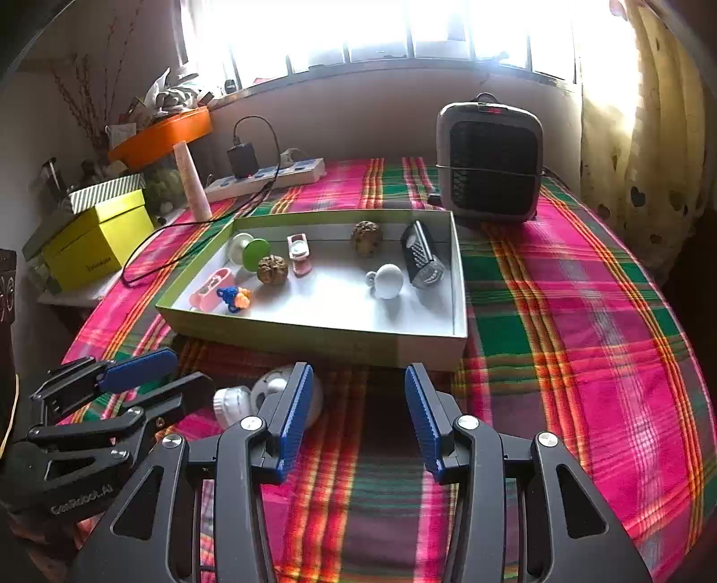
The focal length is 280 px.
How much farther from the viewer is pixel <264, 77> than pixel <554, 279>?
Roughly 31.5 centimeters.
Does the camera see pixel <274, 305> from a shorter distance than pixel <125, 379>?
no
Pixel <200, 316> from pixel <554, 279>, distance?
Just about 29.8 centimeters.
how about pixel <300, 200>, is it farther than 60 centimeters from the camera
no
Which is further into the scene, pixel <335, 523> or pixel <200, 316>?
Pixel <200, 316>, I'd say.
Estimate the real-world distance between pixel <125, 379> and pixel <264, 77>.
Roughly 75.9 centimeters.
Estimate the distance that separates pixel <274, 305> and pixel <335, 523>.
That's roughly 17.2 centimeters.
